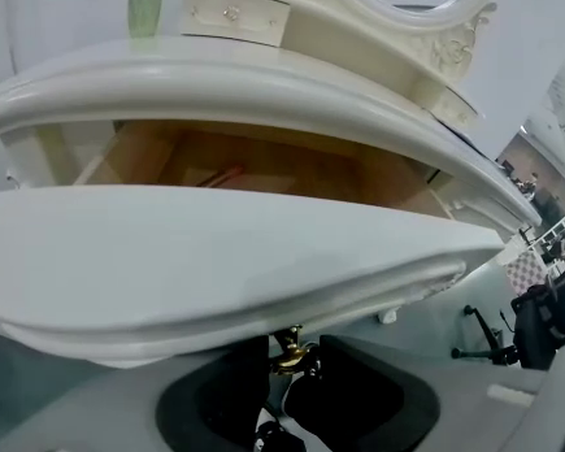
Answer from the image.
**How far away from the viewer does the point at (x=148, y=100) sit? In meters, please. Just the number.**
0.082

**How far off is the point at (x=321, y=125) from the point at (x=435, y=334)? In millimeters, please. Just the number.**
1280

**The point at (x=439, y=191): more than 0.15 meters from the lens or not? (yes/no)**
Yes

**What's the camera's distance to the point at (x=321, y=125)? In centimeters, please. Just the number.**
11.5

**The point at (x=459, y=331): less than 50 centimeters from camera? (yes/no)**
No

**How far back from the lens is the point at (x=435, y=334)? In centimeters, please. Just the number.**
81.8

